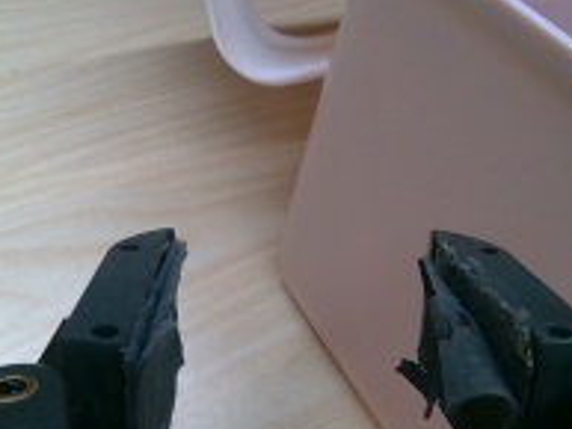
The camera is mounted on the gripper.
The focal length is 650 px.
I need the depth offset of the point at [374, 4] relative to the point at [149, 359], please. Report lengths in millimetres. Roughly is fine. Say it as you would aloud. Seventy-four millimetres.
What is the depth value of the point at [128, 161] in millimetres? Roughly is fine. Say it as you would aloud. Two hundred fifty-three millimetres.
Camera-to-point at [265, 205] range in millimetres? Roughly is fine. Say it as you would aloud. Two hundred fifty-one millimetres.
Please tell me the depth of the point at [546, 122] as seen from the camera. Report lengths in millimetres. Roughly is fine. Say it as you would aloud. One hundred eighteen millimetres.
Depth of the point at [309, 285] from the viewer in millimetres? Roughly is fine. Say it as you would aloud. Two hundred six millimetres.
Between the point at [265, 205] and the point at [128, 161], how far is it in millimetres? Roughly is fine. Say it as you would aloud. Fifty-seven millimetres.
